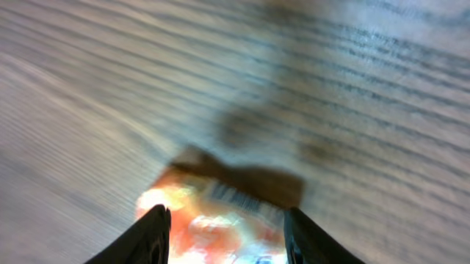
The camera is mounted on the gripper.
**How far away along the pointing direction is the printed barcode label at (221,193) from the gripper fingertips?**
Around 1.1 inches.

**How far to the left or right of where the gripper is pointing is the printed barcode label at (221,193)?**
Left by 0.2 inches.

